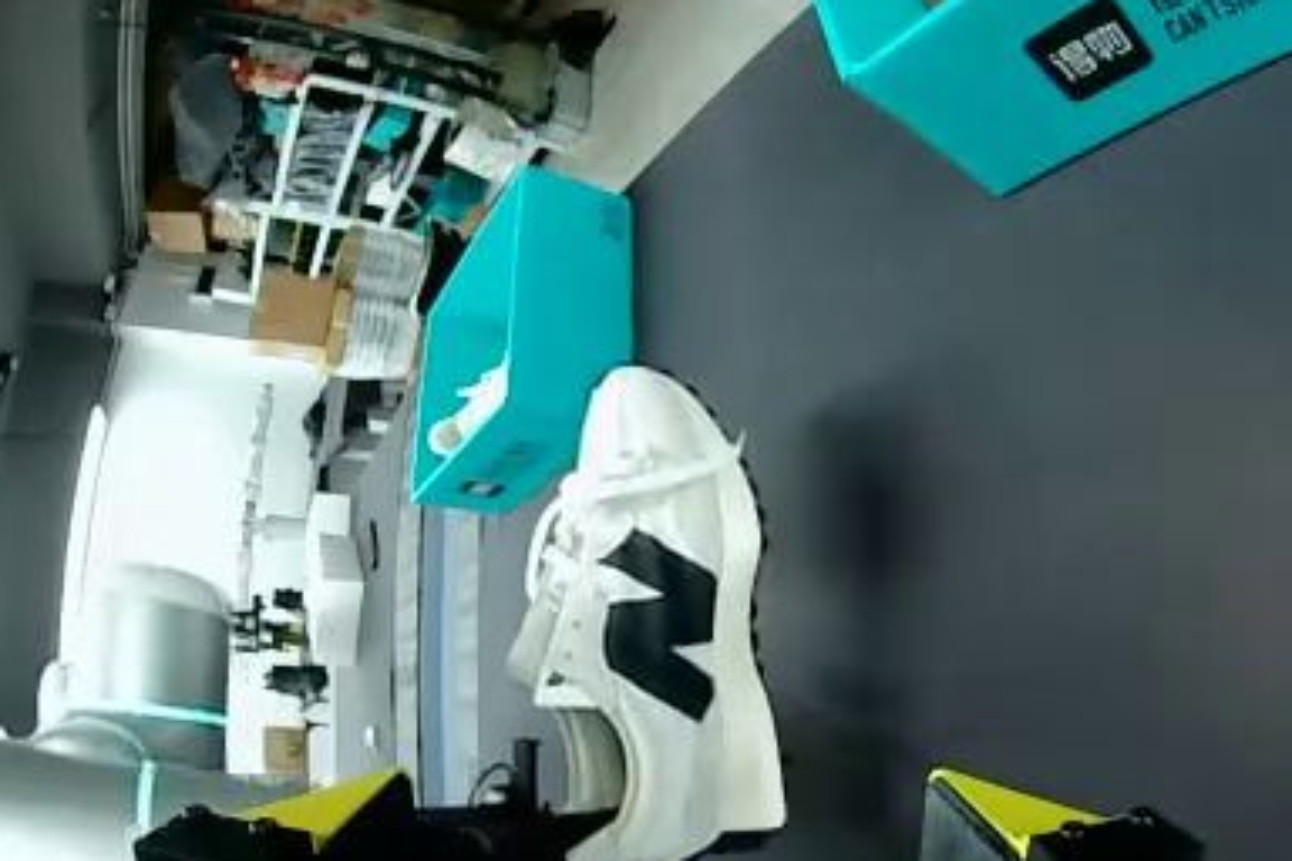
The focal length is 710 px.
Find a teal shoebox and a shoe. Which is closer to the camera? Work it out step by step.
Teal shoebox: pixel (540, 294), depth ~ 66.7 cm
Shoe: pixel (644, 556), depth ~ 36.4 cm
Compare the depths: 36.4 < 66.7
Closer: shoe
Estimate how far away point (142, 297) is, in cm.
387.5
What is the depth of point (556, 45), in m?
3.032
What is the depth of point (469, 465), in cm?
78.5
